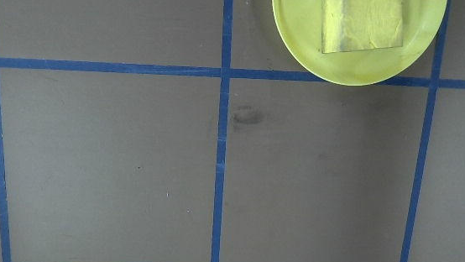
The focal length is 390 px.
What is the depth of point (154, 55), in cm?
41.3
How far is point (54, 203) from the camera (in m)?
0.443
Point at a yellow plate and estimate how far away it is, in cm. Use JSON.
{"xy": [300, 39], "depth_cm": 41.4}
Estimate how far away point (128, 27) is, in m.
0.405
